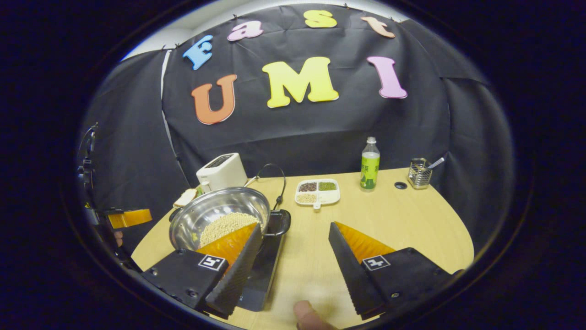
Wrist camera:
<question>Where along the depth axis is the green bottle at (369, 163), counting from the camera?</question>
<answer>17.3 inches</answer>
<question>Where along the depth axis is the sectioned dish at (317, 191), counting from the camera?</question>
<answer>20.6 inches</answer>
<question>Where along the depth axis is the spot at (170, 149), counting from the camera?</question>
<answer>26.6 inches</answer>
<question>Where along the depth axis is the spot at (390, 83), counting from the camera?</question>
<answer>20.3 inches</answer>
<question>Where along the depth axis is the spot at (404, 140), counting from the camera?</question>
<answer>25.2 inches</answer>
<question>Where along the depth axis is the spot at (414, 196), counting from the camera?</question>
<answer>15.4 inches</answer>
